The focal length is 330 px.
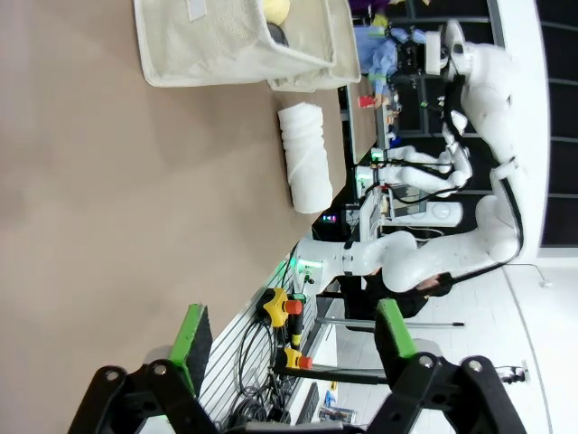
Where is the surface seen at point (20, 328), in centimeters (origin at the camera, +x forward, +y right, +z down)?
(16.9, -19.2, 7.6)

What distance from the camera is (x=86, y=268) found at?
0.234 metres

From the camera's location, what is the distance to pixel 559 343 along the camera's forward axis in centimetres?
218.5

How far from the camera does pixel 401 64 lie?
0.602m

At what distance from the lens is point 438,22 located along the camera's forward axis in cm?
339.0

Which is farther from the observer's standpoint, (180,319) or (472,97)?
(472,97)

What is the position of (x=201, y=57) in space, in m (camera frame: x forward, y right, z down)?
(0.270, -0.080, -0.152)

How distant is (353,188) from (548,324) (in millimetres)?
2594

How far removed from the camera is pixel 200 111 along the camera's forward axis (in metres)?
0.378

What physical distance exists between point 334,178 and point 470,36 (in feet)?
12.724

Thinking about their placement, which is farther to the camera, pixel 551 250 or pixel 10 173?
pixel 551 250

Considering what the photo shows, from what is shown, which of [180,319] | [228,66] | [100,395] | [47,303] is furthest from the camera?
[180,319]

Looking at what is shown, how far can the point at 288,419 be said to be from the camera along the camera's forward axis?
900 millimetres

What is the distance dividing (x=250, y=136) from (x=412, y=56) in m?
0.372

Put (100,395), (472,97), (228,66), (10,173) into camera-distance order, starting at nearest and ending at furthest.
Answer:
(100,395) → (10,173) → (228,66) → (472,97)

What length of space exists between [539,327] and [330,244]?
9.661ft

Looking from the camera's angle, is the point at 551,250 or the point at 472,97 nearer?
the point at 472,97

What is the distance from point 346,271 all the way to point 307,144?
575mm

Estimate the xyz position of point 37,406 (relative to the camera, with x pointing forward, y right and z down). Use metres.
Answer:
(0.168, -0.193, 0.142)

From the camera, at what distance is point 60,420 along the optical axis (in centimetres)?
18.3

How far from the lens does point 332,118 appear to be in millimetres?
991

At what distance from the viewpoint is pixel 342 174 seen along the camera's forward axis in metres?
1.096

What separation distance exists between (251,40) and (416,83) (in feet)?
14.865
